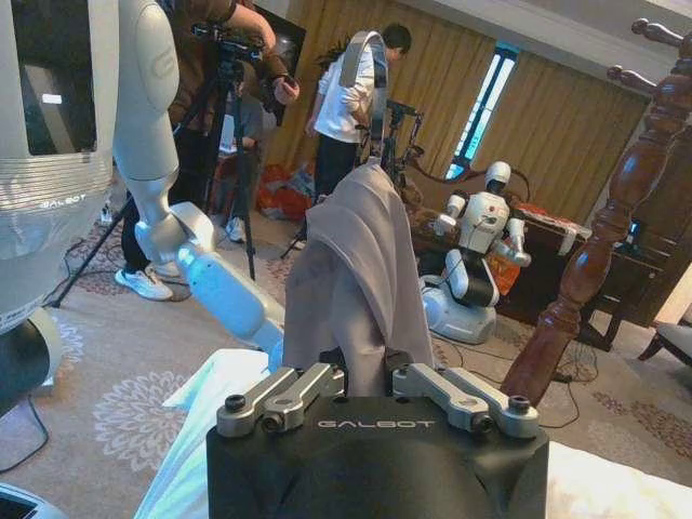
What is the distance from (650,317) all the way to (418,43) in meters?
3.867

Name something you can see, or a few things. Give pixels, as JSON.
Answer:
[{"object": "fabric", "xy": [362, 269]}]

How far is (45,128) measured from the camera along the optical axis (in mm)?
321

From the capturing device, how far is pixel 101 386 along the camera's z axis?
1.428m

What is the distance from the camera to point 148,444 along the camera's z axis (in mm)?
1280

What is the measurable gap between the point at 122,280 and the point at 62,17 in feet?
6.278

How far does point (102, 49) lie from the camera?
14.15 inches

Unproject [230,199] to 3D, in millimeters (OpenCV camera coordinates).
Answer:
(-840, -485, 3230)

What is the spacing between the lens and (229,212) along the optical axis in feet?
10.562

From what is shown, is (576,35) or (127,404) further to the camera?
(576,35)

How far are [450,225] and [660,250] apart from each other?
10.117 ft

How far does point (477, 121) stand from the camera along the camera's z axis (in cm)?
486.5

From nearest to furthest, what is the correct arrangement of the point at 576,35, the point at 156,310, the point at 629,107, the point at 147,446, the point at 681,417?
the point at 147,446 → the point at 156,310 → the point at 681,417 → the point at 576,35 → the point at 629,107

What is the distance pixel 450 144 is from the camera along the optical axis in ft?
16.115

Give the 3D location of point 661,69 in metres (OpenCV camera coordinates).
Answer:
(3.012, -1.817, 3.932)

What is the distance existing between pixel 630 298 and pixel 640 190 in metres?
3.080

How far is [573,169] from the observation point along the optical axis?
4902mm

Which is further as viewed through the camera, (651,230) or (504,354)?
(651,230)
